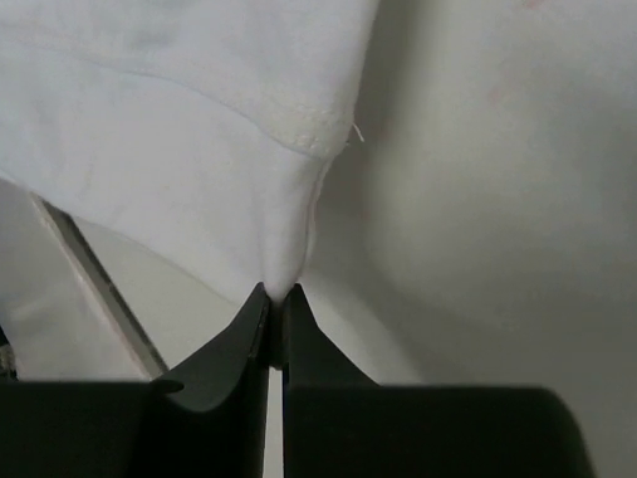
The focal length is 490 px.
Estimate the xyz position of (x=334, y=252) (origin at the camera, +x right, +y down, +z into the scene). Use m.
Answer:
(0.006, 0.005, 0.175)

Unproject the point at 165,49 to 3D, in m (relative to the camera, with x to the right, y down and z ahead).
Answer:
(-0.057, -0.070, 0.180)

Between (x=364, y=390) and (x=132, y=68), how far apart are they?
0.640 feet

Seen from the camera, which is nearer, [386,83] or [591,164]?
[591,164]

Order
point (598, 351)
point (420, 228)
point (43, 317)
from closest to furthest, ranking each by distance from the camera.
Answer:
point (598, 351)
point (420, 228)
point (43, 317)

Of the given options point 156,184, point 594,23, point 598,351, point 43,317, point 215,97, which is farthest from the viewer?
point 43,317

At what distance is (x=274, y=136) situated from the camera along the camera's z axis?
148 millimetres

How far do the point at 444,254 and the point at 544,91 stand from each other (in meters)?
0.05

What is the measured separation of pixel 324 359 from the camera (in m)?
0.09

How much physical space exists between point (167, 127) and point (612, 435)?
17.4 cm

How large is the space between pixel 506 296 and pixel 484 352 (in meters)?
0.02

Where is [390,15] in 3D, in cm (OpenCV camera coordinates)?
(1.9, -5.8, 12.8)

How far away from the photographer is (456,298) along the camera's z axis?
0.479 ft

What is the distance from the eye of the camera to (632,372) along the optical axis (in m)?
0.12

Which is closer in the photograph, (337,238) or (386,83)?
(386,83)

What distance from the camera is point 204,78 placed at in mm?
169

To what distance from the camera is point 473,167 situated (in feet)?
0.42

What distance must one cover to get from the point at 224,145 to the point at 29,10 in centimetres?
13.9

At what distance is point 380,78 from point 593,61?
0.05m

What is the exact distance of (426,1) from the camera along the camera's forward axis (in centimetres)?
12.0

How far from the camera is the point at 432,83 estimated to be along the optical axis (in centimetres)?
12.7

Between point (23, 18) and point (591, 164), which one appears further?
point (23, 18)

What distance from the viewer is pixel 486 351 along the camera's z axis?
145 millimetres
